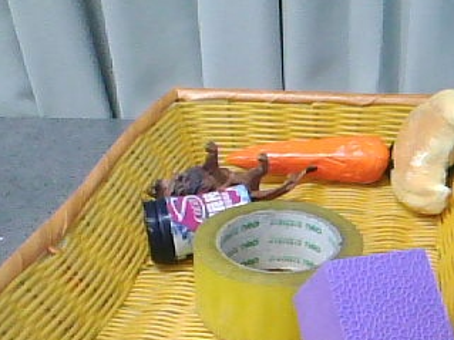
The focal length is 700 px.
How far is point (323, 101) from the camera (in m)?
0.619
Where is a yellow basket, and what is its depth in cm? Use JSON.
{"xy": [26, 306], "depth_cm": 41.4}
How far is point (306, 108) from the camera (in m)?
0.622
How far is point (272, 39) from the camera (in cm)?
72.1
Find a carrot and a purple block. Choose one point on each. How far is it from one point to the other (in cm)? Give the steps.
Carrot: pixel (309, 160), depth: about 60.5 cm
Purple block: pixel (379, 317), depth: about 35.4 cm
Gap in the image plane: about 11.3 cm
Depth gap = 60.5 - 35.4 = 25.1 cm
Distance = sqrt(gap in the image plane^2 + depth gap^2) = sqrt(11.3^2 + 25.1^2) = 27.5 cm
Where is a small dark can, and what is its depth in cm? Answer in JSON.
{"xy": [188, 219], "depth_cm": 50.0}
